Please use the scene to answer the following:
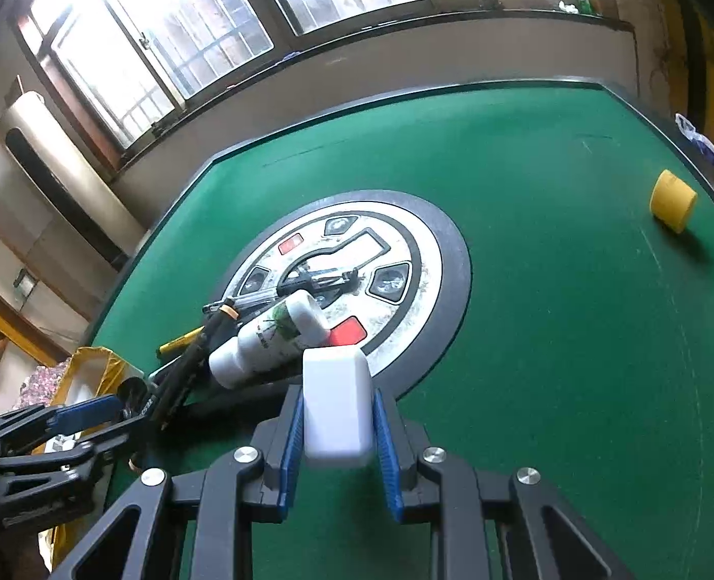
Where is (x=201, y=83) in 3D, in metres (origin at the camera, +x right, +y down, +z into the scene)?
(-0.760, -1.072, 1.179)

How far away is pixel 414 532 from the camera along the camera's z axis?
0.11m

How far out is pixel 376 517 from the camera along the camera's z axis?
11.8cm

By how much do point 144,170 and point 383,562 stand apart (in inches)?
75.03

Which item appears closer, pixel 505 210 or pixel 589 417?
pixel 589 417

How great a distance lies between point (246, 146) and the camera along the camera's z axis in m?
0.58

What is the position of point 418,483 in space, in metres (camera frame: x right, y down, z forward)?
(0.017, 0.049, 0.068)

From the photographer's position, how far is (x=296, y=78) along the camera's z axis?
3.203ft

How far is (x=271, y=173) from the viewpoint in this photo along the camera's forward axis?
420 millimetres

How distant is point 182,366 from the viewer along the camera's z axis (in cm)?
18.7

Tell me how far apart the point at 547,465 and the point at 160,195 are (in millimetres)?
1937

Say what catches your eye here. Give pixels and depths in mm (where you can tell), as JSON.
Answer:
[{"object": "yellow tape roll", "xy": [672, 200]}, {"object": "pens", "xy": [190, 363], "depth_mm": 188}, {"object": "white charger block", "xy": [337, 403], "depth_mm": 106}, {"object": "bottle", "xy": [266, 340], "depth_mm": 170}]

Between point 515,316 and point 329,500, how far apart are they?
5.55 inches

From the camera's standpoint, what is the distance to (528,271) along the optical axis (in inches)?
6.86

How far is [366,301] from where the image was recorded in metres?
0.20

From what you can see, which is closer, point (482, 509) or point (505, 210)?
point (482, 509)

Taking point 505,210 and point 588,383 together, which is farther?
point 505,210

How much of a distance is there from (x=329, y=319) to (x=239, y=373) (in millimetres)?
69
